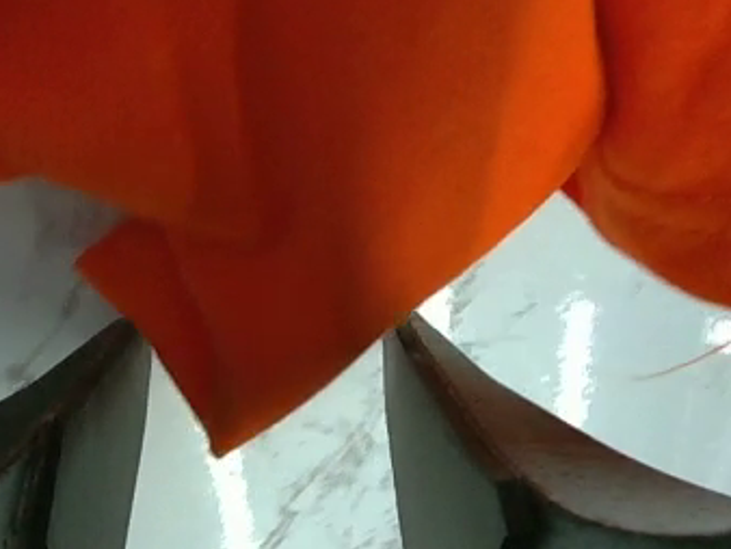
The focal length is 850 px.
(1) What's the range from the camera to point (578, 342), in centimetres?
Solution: 22 cm
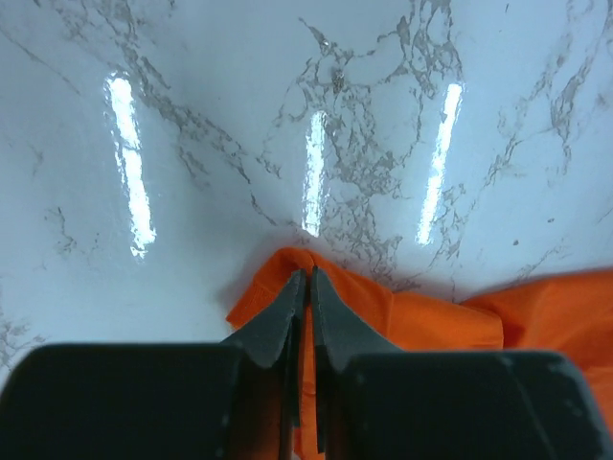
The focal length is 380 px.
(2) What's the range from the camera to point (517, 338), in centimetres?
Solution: 21 cm
